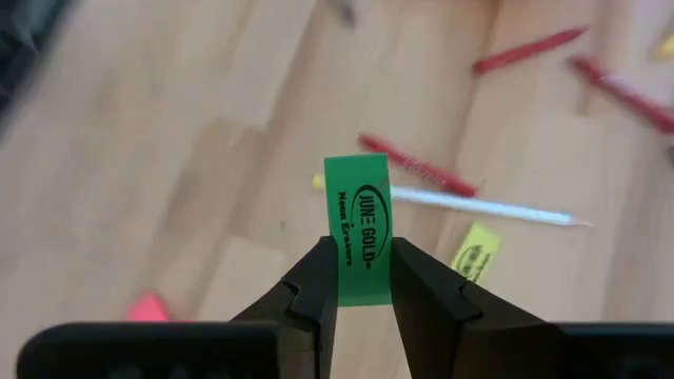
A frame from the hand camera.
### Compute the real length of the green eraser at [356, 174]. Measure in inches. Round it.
2

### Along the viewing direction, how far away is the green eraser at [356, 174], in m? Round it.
0.11

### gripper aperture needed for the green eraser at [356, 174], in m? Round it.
0.02

